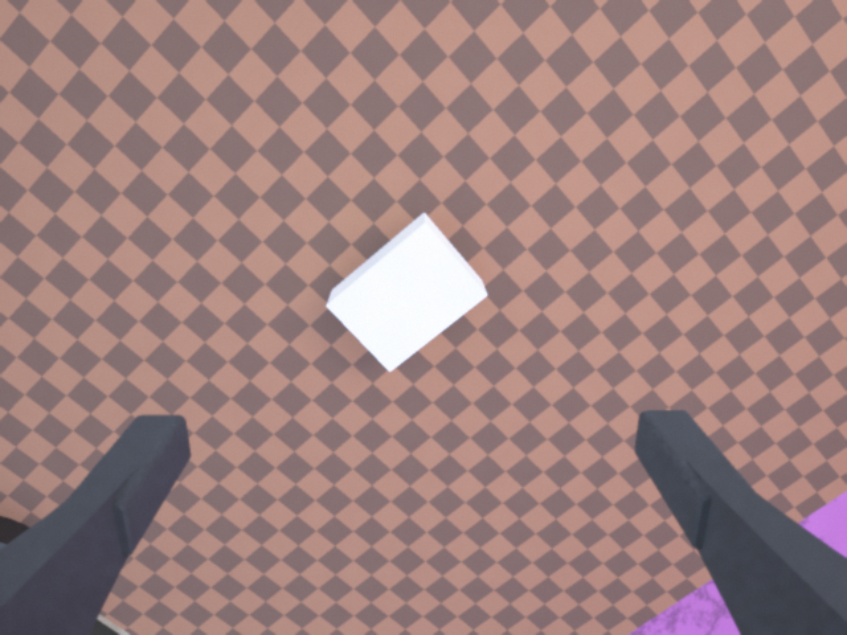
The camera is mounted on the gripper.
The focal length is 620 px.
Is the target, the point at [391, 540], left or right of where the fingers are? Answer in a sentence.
With the gripper as reference, the point at [391, 540] sits to the left.
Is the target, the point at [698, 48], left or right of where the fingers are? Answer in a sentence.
With the gripper as reference, the point at [698, 48] sits to the right.
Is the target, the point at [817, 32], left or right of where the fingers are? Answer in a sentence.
With the gripper as reference, the point at [817, 32] sits to the right.
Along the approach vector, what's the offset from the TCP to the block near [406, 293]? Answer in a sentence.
For the fingertips to be even with the block near [406, 293], the arm must advance 162 mm.
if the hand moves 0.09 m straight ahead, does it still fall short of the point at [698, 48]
yes
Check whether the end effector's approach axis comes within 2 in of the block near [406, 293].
yes
